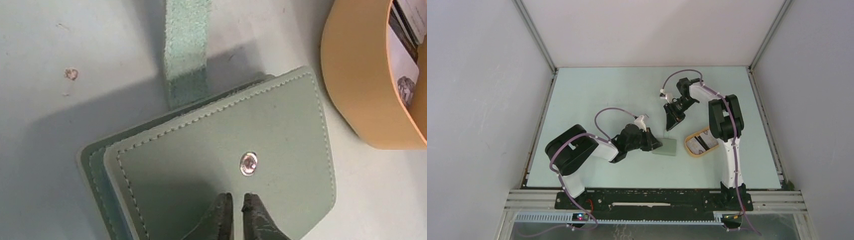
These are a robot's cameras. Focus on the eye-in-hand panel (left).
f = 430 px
> Given the gripper's current pointing direction, how far ahead of the fingertips is the credit cards seen at (412, 0)?
~18.4 cm
> What distance is the tan-yellow oval tray seen at (356, 42) from the robot's fingertips?
~11.3 cm
> Tell me which way, left or right, the TCP should go for the credit cards seen at (412, 0).
right
